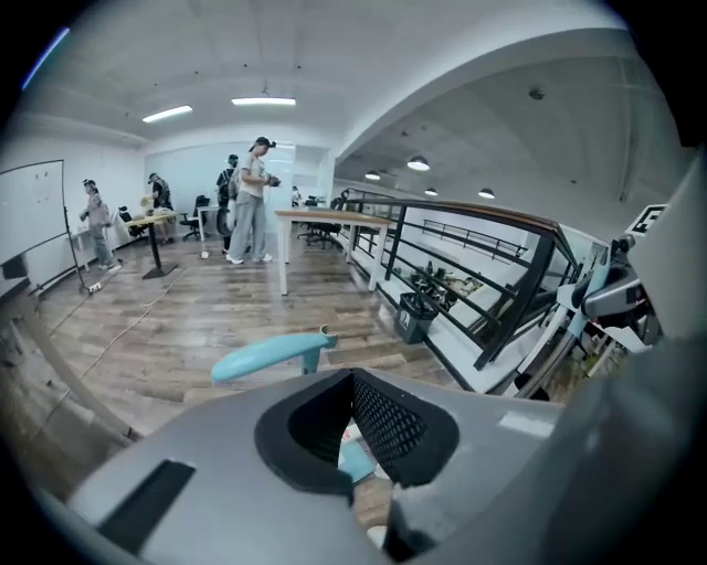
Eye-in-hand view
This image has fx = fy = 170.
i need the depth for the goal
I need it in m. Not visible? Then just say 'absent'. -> absent
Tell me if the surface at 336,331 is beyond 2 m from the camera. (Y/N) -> N
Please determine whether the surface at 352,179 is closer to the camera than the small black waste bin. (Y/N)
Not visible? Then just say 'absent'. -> N
